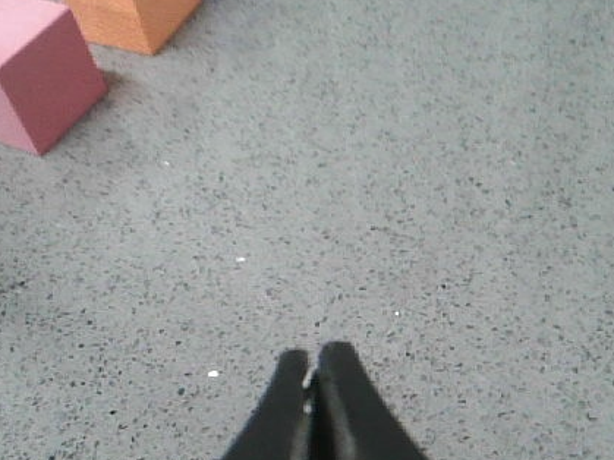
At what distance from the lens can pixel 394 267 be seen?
0.327m

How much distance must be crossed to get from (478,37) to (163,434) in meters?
0.286

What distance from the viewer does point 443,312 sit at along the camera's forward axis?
0.309 metres

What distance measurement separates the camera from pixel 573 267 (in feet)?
1.037

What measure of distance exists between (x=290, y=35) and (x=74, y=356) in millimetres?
238

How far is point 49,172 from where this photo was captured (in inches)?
15.55

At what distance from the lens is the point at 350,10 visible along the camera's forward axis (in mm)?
458

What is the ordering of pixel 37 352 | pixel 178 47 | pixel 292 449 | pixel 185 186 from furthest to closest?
1. pixel 178 47
2. pixel 185 186
3. pixel 37 352
4. pixel 292 449

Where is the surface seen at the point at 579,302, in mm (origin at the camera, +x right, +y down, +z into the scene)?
(114, 30, 305)

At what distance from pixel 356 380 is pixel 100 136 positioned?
0.340 metres

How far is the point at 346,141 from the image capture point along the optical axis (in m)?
0.383

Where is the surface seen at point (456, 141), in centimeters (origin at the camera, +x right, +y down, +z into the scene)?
(7.8, -4.6, 37.3)

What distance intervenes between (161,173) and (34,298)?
0.090m

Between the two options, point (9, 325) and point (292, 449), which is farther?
point (9, 325)

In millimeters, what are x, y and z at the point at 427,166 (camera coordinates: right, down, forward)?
(61, -32, 364)

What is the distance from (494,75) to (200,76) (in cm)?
17.3

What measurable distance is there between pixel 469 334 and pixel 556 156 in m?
0.114

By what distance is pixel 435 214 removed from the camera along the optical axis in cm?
34.3

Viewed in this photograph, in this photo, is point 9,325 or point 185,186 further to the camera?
point 185,186

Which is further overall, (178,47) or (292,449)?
(178,47)

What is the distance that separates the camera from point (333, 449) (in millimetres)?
96

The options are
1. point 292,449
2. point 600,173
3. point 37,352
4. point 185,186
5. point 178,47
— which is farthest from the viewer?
point 178,47

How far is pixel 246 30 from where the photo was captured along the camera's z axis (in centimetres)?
45.8
